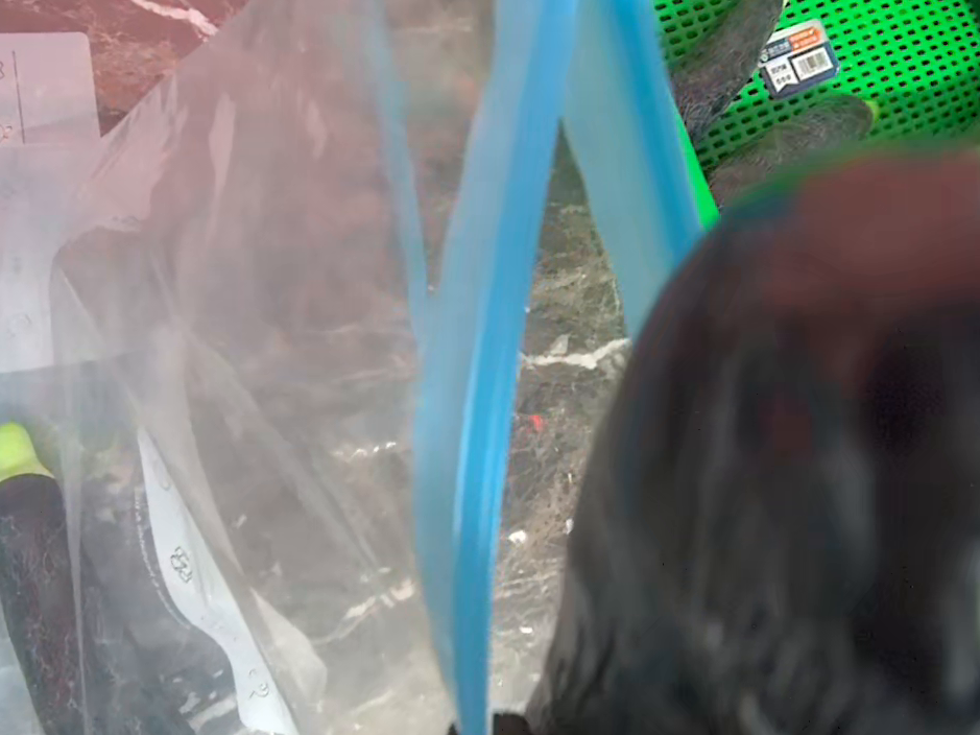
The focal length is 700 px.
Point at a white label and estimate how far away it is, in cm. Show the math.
Position in the image: (23, 75)
Endpoints: (19, 35), (53, 358)
Size in the image = sqrt((53 - 19)^2 + (358 - 35)^2) = 325 px
Actual size: about 13.5 cm
Depth = focal length * actual size / size in the image = 700 * 13.5 / 325 = 29.1 cm
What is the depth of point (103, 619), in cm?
28.5
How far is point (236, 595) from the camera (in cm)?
29.8
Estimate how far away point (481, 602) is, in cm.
9.2
